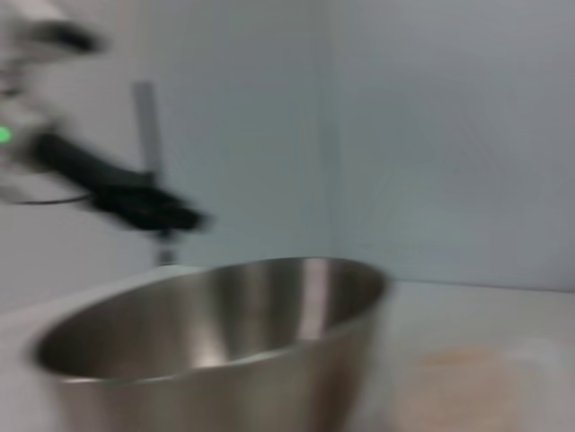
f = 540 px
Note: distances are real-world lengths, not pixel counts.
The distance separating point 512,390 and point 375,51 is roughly 16.0 in.
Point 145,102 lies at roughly 36.0 in from the camera.
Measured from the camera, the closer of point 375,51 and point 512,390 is point 512,390.
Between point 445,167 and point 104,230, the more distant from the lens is point 104,230.
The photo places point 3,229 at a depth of 31.3 in.
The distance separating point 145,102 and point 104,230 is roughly 8.8 in.
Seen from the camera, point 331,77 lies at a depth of 27.0 in.
